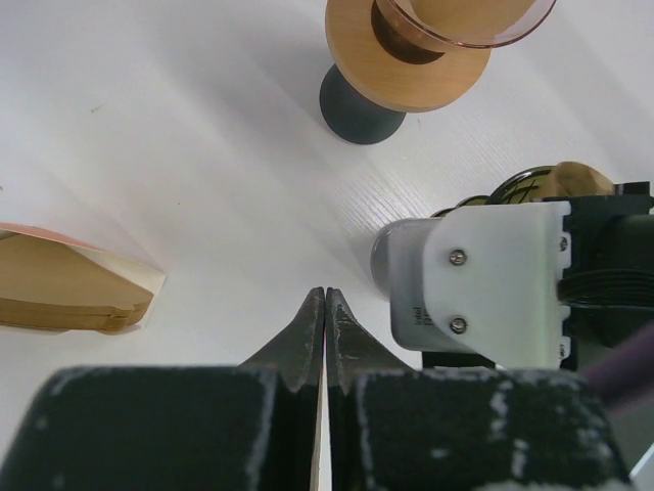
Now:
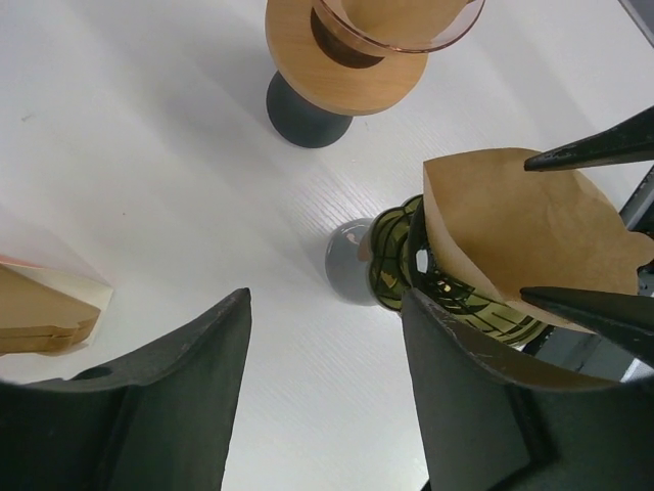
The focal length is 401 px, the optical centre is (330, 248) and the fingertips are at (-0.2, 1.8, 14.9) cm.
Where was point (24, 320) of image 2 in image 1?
[86, 299]
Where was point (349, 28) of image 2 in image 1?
[413, 21]
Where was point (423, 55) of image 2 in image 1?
[486, 51]
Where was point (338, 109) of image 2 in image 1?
[393, 105]
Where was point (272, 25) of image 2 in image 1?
[332, 19]
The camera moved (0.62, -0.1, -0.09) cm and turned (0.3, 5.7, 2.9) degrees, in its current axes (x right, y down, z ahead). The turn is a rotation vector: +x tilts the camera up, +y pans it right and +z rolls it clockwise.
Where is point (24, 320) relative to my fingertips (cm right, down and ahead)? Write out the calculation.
Match in image 1: (86, 299)
Lens distortion: small
Corrected for the turn = (86, 299) rotated by (-0.3, -5.7, -2.9) degrees = (31, 319)
Parallax in x = 31 - 24 = 7 px, too small to triangulate
Depth ≈ 28.2 cm
Right of the camera ≈ -21.9 cm
Down from the camera ≈ 5.1 cm
From the fingertips = (right, down, depth) - fingertips = (-21.9, 5.1, 28.2) - (-0.2, 1.8, 14.9) = (-21.7, 3.3, 13.3) cm
Between the fingers? no
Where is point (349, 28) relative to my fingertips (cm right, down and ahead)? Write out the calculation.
Match in image 1: (413, 21)
Lens distortion: small
Corrected for the turn = (413, 21) rotated by (-0.3, -5.7, -2.9) degrees = (361, 24)
Parallax in x = 361 - 349 = 12 px
Pixels from centre = 361 - 330 = 31 px
Depth = (focal length · move right - pixels from centre · move ahead) / parallax = (401 · 0.62 - 31 · (-0.09)) / 12 = (248.62 - (-2.79)) / 12 = 251.41 / 12 = 21.0 cm
Right of the camera ≈ 1.0 cm
Down from the camera ≈ -11.7 cm
From the fingertips = (right, down, depth) - fingertips = (1.0, -11.7, 21.0) - (-0.2, 1.8, 14.9) = (1.2, -13.5, 6.1) cm
Between the fingers? no
